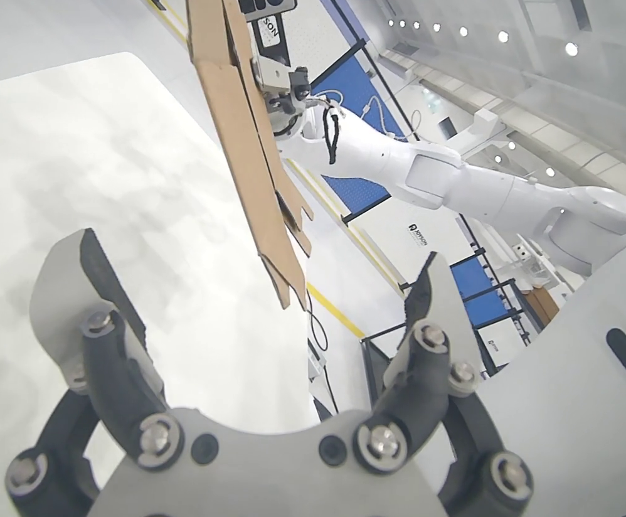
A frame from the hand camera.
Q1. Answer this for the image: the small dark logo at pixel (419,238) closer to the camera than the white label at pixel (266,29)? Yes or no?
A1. No.

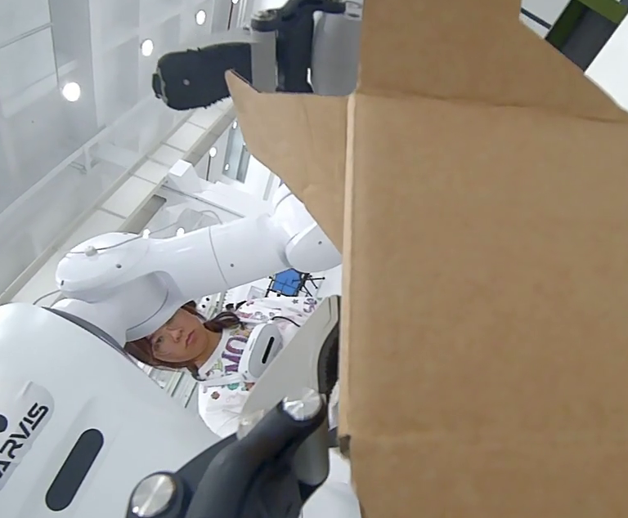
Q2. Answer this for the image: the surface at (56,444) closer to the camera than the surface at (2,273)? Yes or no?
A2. Yes.

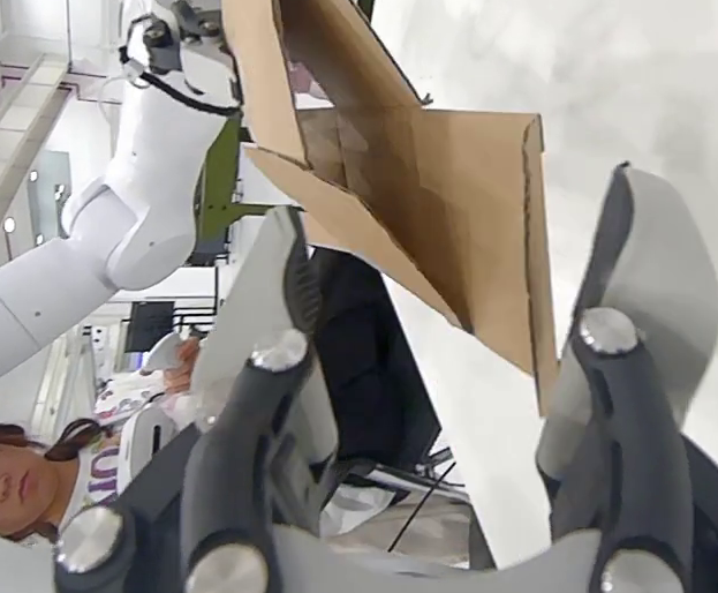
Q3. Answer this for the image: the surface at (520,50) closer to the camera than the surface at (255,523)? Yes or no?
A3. No.

